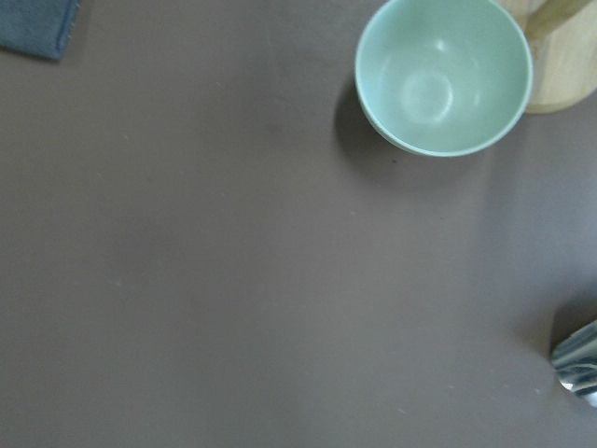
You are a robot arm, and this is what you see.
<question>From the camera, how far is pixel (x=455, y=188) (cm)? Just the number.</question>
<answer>37.5</answer>
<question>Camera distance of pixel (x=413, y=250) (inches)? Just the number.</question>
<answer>14.6</answer>
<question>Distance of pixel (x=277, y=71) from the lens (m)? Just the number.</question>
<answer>0.377</answer>
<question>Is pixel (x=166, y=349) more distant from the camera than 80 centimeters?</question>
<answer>no</answer>
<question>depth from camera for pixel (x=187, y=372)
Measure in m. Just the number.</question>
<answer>0.362</answer>
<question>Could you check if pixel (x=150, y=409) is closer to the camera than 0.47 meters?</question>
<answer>yes</answer>
